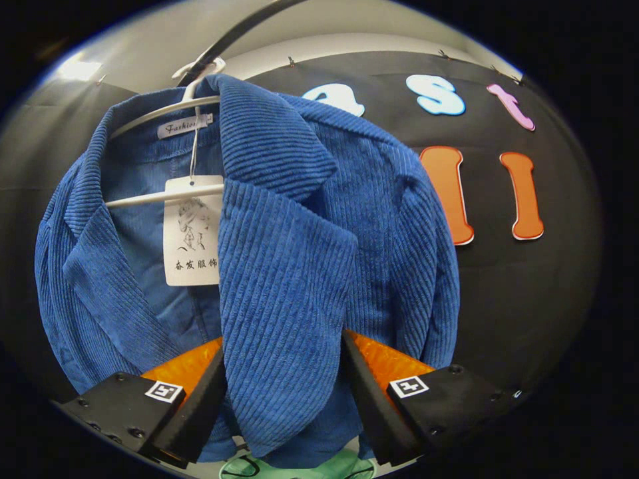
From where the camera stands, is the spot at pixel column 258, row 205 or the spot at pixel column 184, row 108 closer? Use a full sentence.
The nearer to the camera, of the spot at pixel column 258, row 205 and the spot at pixel column 184, row 108, is the spot at pixel column 258, row 205.
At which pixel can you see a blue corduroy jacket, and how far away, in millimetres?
column 282, row 266, 91 mm
